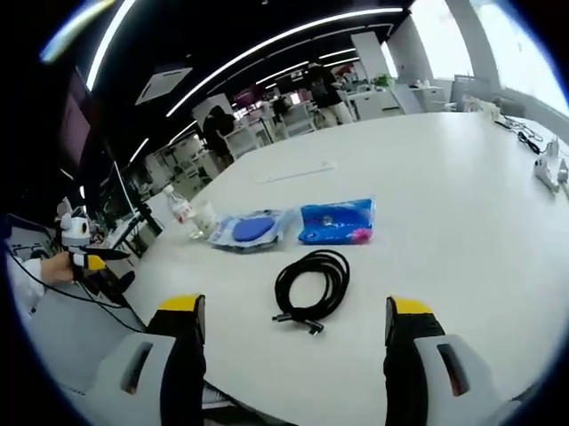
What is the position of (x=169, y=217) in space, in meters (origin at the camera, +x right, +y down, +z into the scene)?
(-1.531, 0.015, 1.959)

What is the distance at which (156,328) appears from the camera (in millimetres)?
60

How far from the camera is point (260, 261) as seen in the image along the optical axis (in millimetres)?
336

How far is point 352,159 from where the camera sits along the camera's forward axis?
1.777 ft

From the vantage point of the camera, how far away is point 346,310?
0.20 m

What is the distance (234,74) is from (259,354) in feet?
20.40

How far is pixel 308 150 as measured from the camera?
30.60 inches

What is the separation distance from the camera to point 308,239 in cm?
32.5

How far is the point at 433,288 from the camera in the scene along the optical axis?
0.559 feet

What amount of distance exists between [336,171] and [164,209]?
219.8 cm

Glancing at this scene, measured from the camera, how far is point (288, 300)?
24.0 cm

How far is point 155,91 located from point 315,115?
3053mm

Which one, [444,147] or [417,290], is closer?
[417,290]

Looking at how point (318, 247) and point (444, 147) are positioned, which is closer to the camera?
point (318, 247)

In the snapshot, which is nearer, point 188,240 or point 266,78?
point 188,240

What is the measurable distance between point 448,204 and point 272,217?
0.37 metres

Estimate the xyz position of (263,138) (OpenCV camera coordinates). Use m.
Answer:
(-0.599, -1.584, 3.549)
